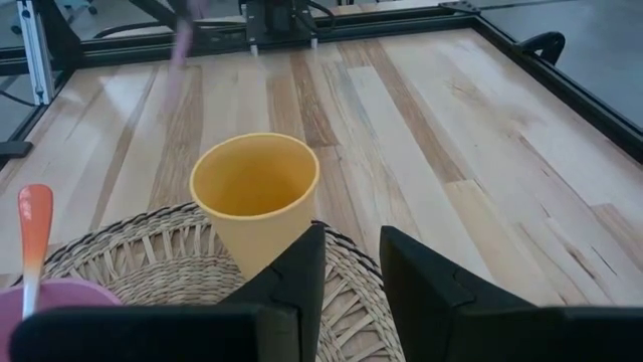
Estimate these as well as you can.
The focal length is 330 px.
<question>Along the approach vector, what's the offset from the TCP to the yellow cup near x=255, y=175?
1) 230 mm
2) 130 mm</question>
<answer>2</answer>
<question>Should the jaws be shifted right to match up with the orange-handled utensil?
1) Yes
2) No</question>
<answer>2</answer>
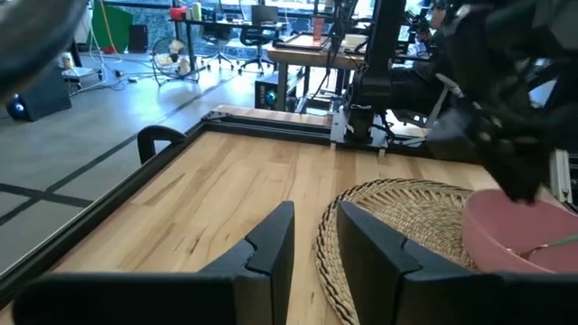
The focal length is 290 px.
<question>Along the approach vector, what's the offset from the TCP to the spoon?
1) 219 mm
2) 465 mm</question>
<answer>1</answer>
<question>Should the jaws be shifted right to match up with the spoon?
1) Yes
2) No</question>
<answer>1</answer>
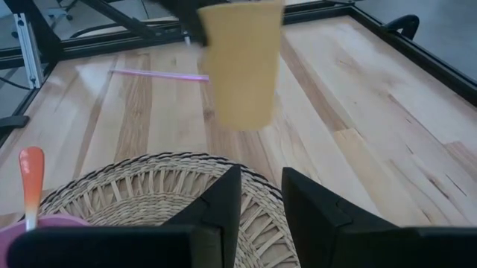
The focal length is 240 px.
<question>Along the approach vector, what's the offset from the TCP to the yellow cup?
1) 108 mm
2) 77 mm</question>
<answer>1</answer>
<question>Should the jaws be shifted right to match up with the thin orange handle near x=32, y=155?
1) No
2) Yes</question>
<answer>1</answer>
